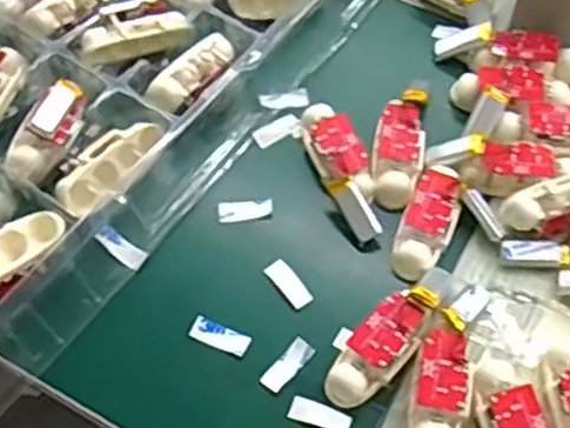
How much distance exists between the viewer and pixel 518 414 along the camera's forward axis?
0.328m

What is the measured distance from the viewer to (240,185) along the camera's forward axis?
0.412m

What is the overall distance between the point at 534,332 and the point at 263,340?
0.128m

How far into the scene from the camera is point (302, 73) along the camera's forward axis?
0.442m

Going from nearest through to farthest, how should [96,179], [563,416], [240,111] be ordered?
[563,416]
[96,179]
[240,111]

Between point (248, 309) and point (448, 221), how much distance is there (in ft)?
0.349

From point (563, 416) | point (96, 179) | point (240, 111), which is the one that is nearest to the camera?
point (563, 416)

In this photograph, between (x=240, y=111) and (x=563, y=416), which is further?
(x=240, y=111)

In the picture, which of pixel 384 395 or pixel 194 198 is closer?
pixel 384 395

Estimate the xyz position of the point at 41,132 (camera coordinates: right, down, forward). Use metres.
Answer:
(-0.121, -0.041, 0.394)

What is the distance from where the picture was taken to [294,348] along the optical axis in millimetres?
365

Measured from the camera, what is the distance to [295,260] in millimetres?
390

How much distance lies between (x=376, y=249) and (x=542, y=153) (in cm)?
9.9

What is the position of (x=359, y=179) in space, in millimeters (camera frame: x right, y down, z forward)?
(38, -18, 399)

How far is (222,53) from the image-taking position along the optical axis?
0.431 meters

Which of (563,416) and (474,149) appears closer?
(563,416)

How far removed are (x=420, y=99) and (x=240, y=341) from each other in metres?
0.159

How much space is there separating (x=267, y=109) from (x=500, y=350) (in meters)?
0.178

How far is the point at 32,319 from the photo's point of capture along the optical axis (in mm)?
362

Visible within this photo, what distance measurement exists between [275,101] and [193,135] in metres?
0.049

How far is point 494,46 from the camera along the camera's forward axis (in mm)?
434

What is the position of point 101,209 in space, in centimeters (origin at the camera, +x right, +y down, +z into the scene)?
(-8.6, -0.2, 37.1)

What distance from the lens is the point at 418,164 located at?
40.5 cm
